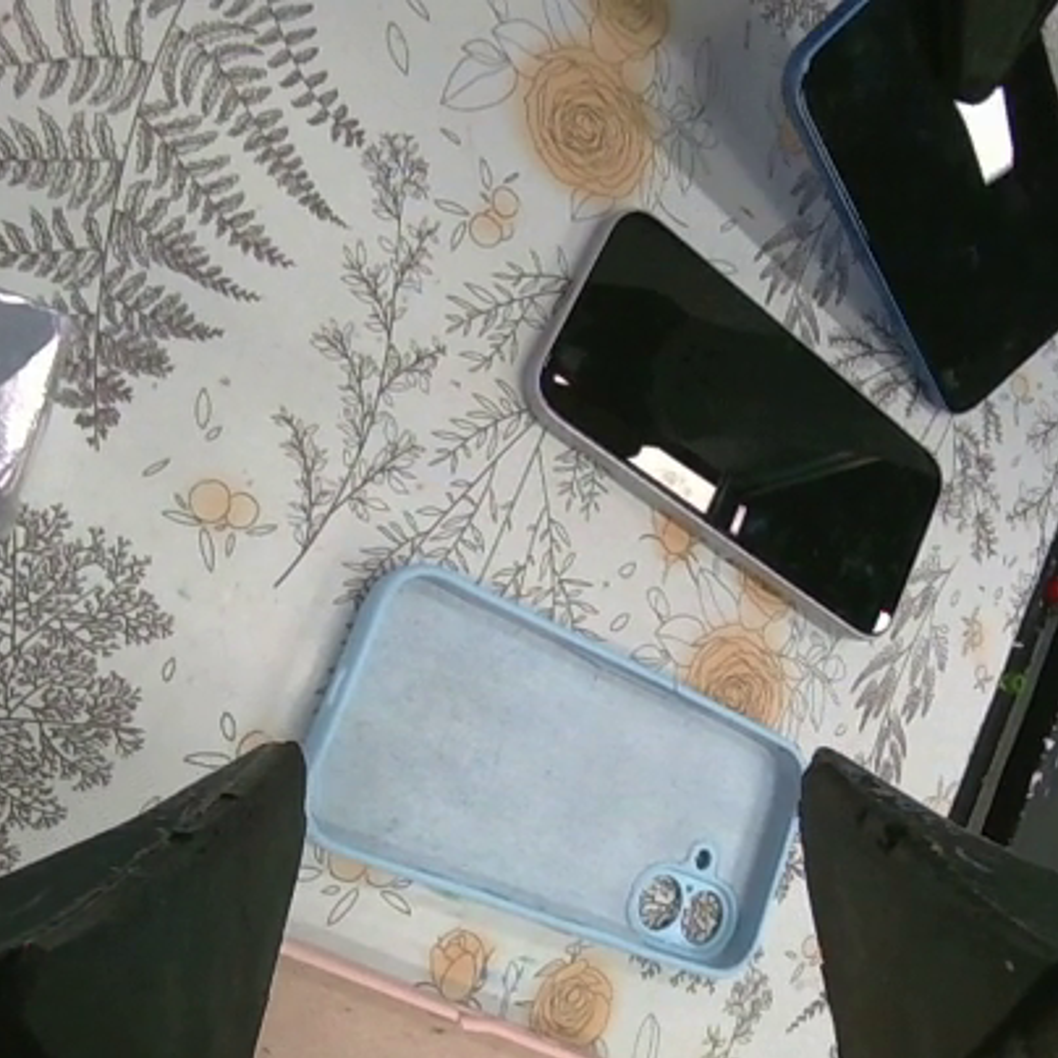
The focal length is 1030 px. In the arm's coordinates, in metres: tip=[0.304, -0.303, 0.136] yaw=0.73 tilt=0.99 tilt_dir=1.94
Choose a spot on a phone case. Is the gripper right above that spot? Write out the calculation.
Phone case: at (498, 760)
Going straight down, the gripper lands at: (322, 729)
Gap right in the image ~ 0.049 m
Gap up in the image ~ -0.010 m
Image right, in the arm's axes = (cos(yaw), sin(yaw)) = (cos(0.73), sin(0.73)) = (0.745, 0.667)
Image up, in the arm's axes = (-sin(yaw), cos(yaw)) = (-0.667, 0.745)
Move = gap right * image right + gap up * image up = 0.049 * (0.745, 0.667) + (-0.010) * (-0.667, 0.745) = (0.043, 0.025) m
Goal = tip + move = (0.304, -0.303) + (0.043, 0.025) = (0.347, -0.278) m
Distance to move = sqrt(0.043**2 + 0.025**2) = 0.050 m
Lined up (within 0.02 m)? 0.050 >= 0.02, so no
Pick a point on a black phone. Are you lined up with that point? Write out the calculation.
Black phone: at (663, 367)
Going straight down, the gripper lands at: (322, 729)
Gap right in the image ~ 0.094 m
Gap up in the image ~ 0.102 m
Image right, in the arm's axes = (cos(yaw), sin(yaw)) = (cos(0.73), sin(0.73)) = (0.745, 0.667)
Image up, in the arm's axes = (-sin(yaw), cos(yaw)) = (-0.667, 0.745)
Move = gap right * image right + gap up * image up = 0.094 * (0.745, 0.667) + 0.102 * (-0.667, 0.745) = (0.002, 0.139) m
Goal = tip + move = (0.304, -0.303) + (0.002, 0.139) = (0.306, -0.164) m
Distance to move = sqrt(0.002**2 + 0.139**2) = 0.139 m
Lined up (within 0.02 m)? 0.139 >= 0.02, so no
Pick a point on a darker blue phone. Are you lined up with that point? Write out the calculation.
Darker blue phone: at (983, 260)
Going straight down, the gripper lands at: (322, 729)
Gap right in the image ~ 0.208 m
Gap up in the image ~ 0.151 m
Image right, in the arm's axes = (cos(yaw), sin(yaw)) = (cos(0.73), sin(0.73)) = (0.745, 0.667)
Image up, in the arm's axes = (-sin(yaw), cos(yaw)) = (-0.667, 0.745)
Move = gap right * image right + gap up * image up = 0.208 * (0.745, 0.667) + 0.151 * (-0.667, 0.745) = (0.054, 0.251) m
Goal = tip + move = (0.304, -0.303) + (0.054, 0.251) = (0.358, -0.052) m
Distance to move = sqrt(0.054**2 + 0.251**2) = 0.257 m
Lined up (within 0.02 m)? 0.257 >= 0.02, so no
